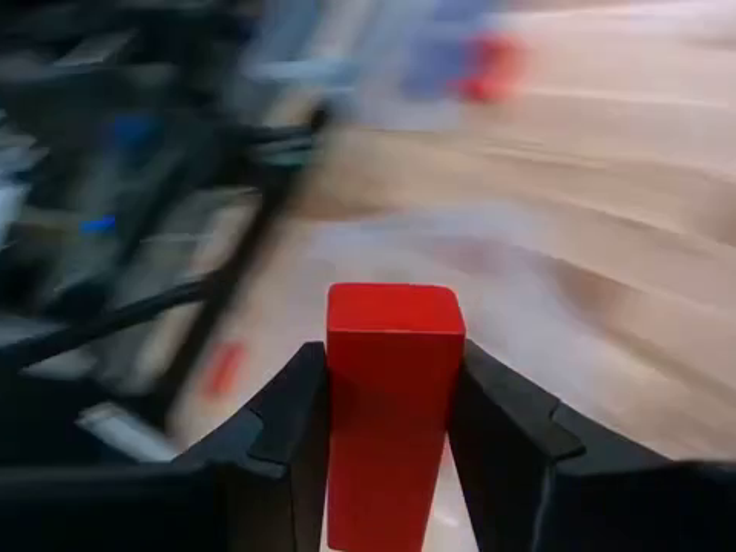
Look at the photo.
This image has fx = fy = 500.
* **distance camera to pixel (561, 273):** 37.6 centimetres
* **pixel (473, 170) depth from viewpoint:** 47.7 centimetres
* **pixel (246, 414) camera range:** 7.1 centimetres
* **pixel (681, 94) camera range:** 36.5 centimetres
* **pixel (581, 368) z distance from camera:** 34.1 centimetres
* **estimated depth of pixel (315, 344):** 10.3 centimetres
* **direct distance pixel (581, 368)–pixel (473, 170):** 21.6 centimetres
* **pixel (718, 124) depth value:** 34.0 centimetres
